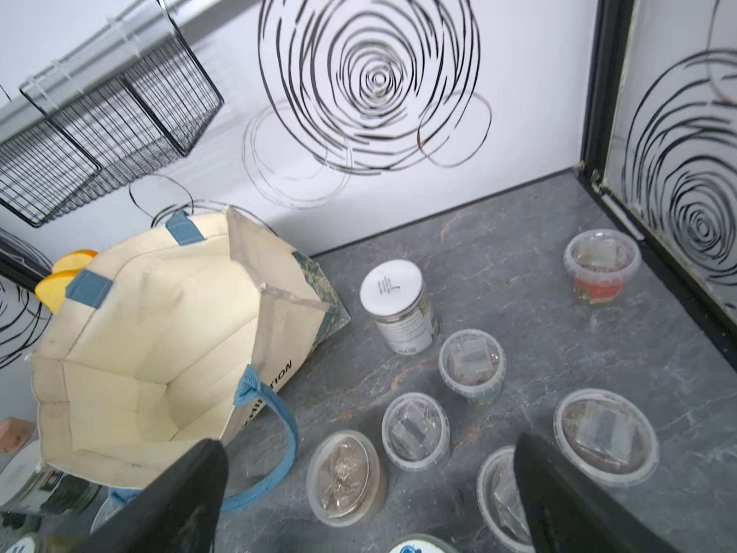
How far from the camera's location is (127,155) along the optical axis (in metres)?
0.533

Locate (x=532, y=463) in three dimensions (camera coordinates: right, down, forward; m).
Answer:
(0.045, 0.048, 0.086)

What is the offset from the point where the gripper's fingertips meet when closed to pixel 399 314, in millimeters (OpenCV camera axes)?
(35, -8, 272)

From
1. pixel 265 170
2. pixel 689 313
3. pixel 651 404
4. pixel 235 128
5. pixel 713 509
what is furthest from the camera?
pixel 265 170

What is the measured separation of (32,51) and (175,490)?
0.668m

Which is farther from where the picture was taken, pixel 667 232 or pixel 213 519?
pixel 667 232

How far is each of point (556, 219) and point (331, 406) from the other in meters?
0.428

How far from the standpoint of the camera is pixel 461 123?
50.8 cm

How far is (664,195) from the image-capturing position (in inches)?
16.20

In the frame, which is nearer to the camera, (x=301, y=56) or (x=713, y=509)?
(x=713, y=509)

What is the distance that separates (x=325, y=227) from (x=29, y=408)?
2.480 feet

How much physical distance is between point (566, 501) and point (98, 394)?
0.526 meters

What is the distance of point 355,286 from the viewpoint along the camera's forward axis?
1.832ft

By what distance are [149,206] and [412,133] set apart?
54.5 cm

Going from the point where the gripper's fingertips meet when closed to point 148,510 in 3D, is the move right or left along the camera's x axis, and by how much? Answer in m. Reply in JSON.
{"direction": "left", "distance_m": 0.048}

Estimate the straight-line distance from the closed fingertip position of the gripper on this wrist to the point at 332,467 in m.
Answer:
0.268

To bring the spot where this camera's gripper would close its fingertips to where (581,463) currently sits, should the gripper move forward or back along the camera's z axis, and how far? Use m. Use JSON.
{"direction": "forward", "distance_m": 0.151}

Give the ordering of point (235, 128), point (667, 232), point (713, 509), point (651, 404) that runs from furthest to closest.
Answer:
point (235, 128) > point (667, 232) > point (651, 404) > point (713, 509)

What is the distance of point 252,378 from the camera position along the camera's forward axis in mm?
294

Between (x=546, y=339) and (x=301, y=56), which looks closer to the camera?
(x=546, y=339)

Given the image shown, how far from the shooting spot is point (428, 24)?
0.419m

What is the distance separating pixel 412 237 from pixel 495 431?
338 millimetres

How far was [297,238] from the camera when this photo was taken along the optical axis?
0.679 meters

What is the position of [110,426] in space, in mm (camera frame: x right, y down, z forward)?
(-324, 175, 389)

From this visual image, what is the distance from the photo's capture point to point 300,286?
0.397 meters

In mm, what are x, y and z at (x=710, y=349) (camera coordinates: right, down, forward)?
(344, 68, 309)

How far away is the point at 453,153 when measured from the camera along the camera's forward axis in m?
0.541
